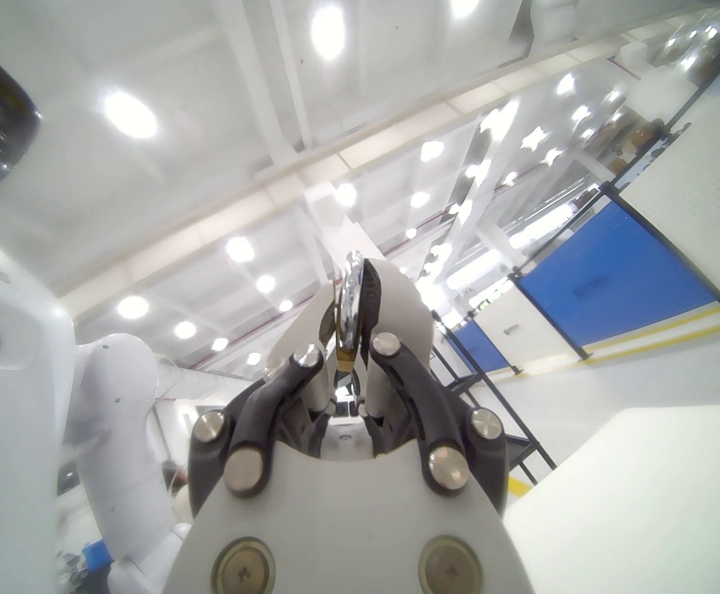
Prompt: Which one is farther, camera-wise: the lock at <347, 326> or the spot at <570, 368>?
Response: the spot at <570, 368>

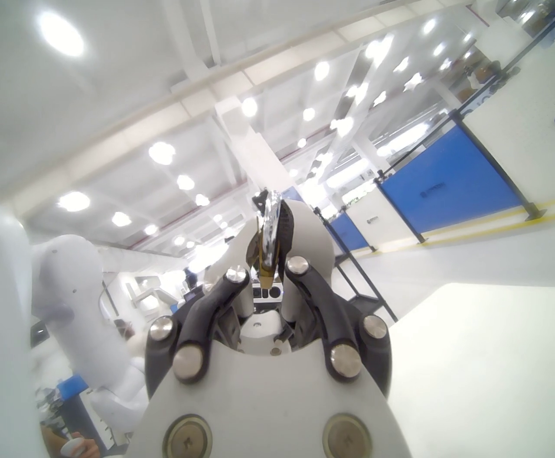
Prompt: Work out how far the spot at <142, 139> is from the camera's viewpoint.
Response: 10.9 ft

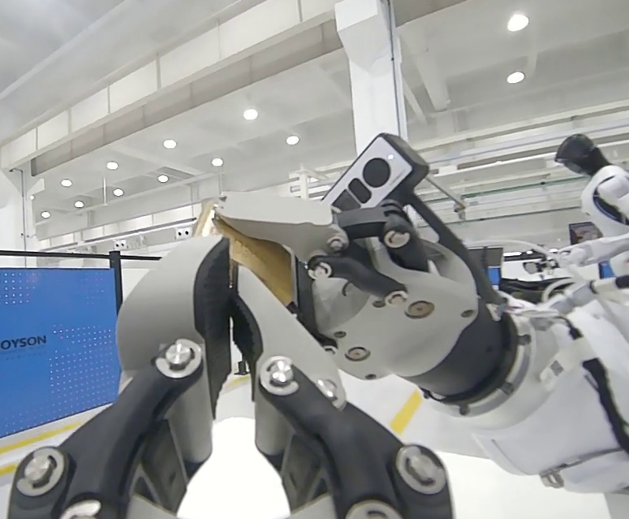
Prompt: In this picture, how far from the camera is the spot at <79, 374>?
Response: 6.7 ft

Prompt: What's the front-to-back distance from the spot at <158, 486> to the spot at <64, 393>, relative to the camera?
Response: 6.1 ft

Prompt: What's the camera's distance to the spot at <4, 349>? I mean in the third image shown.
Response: 5.6 ft

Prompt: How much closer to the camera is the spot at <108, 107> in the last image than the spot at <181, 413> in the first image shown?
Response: 3.0 ft

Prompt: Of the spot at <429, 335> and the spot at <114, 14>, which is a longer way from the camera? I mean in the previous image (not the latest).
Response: the spot at <114, 14>

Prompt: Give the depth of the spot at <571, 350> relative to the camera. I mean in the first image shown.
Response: 9.6 ft

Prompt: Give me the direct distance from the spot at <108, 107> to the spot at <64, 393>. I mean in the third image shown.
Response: 14.0 ft

